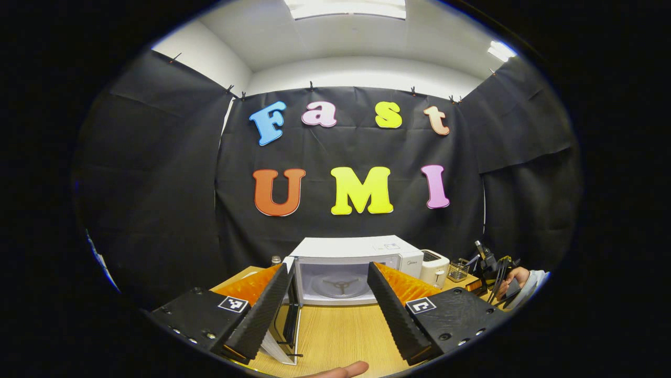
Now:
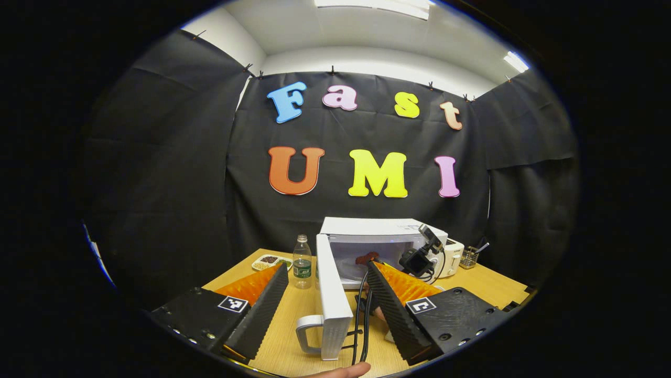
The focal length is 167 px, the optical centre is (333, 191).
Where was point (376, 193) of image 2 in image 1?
[360, 210]
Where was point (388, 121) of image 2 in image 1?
[369, 134]
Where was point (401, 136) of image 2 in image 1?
[384, 149]
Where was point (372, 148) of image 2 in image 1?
[354, 164]
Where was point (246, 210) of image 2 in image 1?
[236, 231]
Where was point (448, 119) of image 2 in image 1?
[433, 125]
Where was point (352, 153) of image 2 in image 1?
[333, 171]
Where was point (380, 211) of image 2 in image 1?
[365, 228]
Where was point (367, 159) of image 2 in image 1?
[349, 177]
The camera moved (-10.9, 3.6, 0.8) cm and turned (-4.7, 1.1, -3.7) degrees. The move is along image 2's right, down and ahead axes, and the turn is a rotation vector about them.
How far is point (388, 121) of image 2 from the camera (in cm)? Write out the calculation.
Same point in image 1: (369, 134)
Lens distortion: too large to triangulate
Depth by eye ≈ 90.3 cm
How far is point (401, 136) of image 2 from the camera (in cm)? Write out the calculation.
Same point in image 1: (384, 149)
Lens distortion: too large to triangulate
Depth by eye ≈ 89.9 cm
